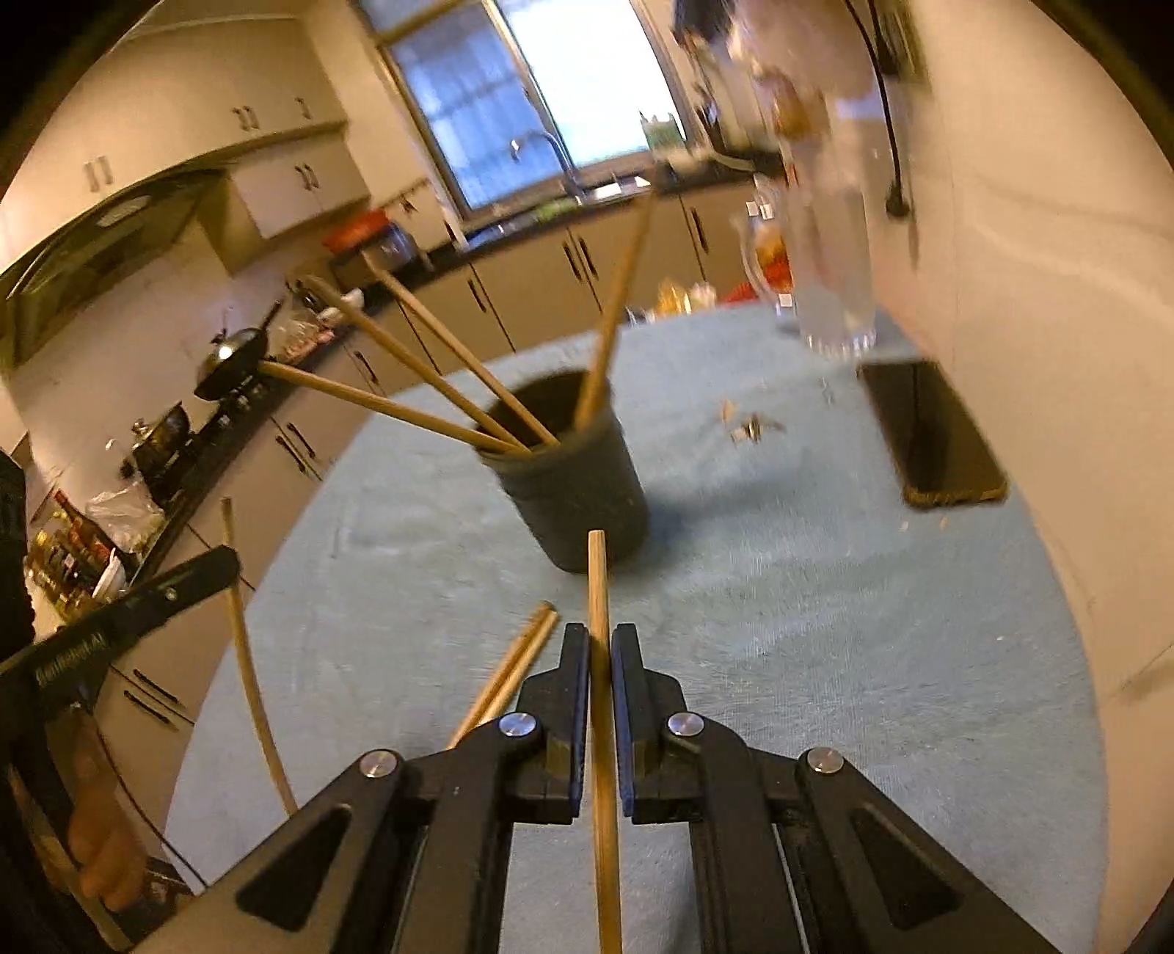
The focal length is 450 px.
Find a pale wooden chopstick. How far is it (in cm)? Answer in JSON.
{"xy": [234, 614], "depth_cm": 14.9}
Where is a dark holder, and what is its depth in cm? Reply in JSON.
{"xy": [572, 488], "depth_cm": 23.3}
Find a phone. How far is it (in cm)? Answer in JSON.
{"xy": [943, 459], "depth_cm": 23.0}
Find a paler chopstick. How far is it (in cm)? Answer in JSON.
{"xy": [495, 385], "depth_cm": 24.9}
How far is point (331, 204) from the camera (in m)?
1.335
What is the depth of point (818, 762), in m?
0.063
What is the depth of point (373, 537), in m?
0.391
